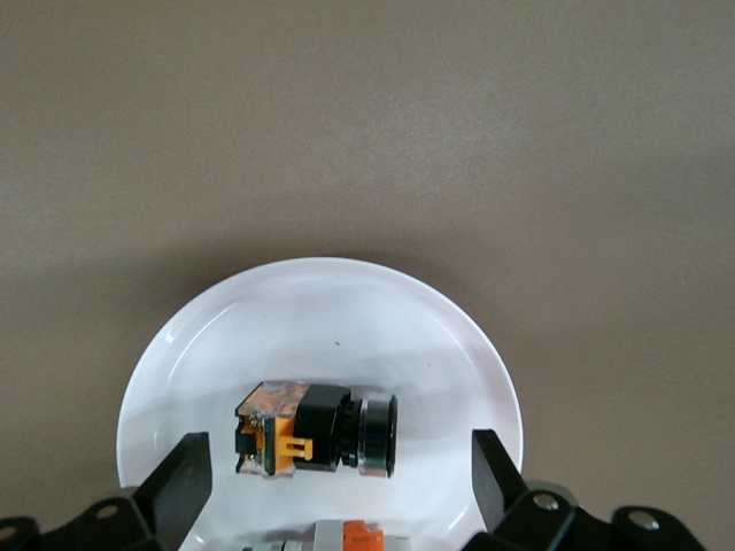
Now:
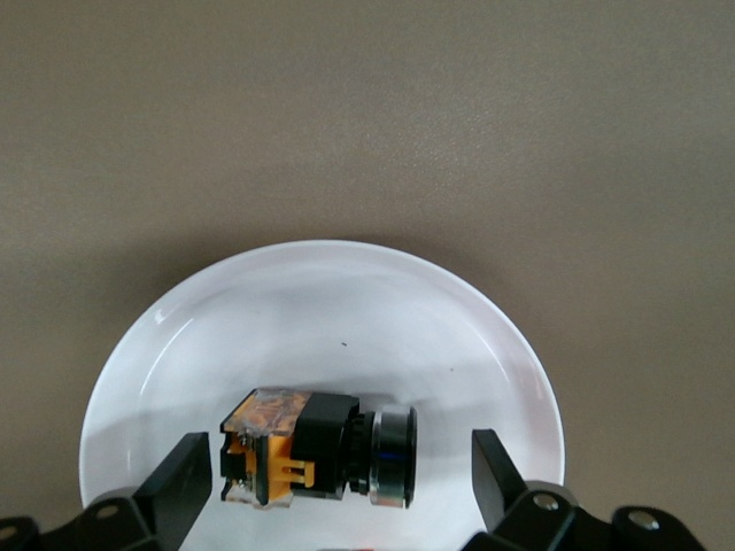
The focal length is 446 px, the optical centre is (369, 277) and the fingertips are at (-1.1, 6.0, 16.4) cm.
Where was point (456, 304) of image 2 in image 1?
[432, 310]
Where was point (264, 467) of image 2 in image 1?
[271, 444]
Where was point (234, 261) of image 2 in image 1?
[244, 275]
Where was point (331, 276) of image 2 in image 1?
[326, 286]
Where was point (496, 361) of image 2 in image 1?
[467, 358]
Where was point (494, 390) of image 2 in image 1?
[465, 383]
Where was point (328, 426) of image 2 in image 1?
[324, 410]
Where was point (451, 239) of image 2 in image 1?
[427, 254]
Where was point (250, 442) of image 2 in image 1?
[260, 424]
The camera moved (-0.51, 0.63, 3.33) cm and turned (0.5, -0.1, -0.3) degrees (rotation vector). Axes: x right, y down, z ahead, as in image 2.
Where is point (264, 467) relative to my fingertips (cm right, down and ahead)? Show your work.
Same point in image 1: (271, 444)
Lens distortion: small
Without the rotation = (271, 444) rotated by (-0.5, 0.1, 0.3) degrees = (271, 448)
Parallax in y = 448 - 467 = -19 px
Pixels from centre = 448 - 277 = 171 px
Depth = (focal length * move down - pixels from centre * move ahead) / parallax = (446 * 0.63 - 171 * 3.33) / (-19) = (280.98 - 569.43) / (-19) = -288.45 / (-19) = 15.2 cm
Right of the camera = (x - centre x) * depth / focal length = (264 - 369) * 15.2 / 446 = -3.6 cm
Down from the camera = (y - centre y) * depth / focal length = (467 - 277) * 15.2 / 446 = 6.5 cm
Offset = (right, down, depth) - fingertips = (-3.6, 6.5, 15.2) - (-1.1, 6.0, 16.4) = (-2.5, 0.5, -1.2) cm
If I closed now, would that point be between the fingertips? maybe
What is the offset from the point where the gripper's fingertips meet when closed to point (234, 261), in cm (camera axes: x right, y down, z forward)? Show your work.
Same point in image 1: (244, 275)
Lens distortion: small
Without the rotation = (244, 275) rotated by (-0.5, 0.1, 0.3) degrees = (245, 278)
Parallax in y = 278 - 261 = 17 px
Pixels from centre = 278 - 277 = 1 px
Depth = (focal length * move down - pixels from centre * move ahead) / parallax = (446 * 0.63 - 1 * 3.33) / 17 = (280.98 - 3.33) / 17 = 277.65 / 17 = 16.3 cm
Right of the camera = (x - centre x) * depth / focal length = (234 - 369) * 16.3 / 446 = -4.9 cm
Down from the camera = (y - centre y) * depth / focal length = (261 - 277) * 16.3 / 446 = -0.6 cm
Offset = (right, down, depth) - fingertips = (-4.9, -0.6, 16.3) - (-1.1, 6.0, 16.4) = (-3.8, -6.6, -0.1) cm
If I closed now, would that point be between the fingertips? no
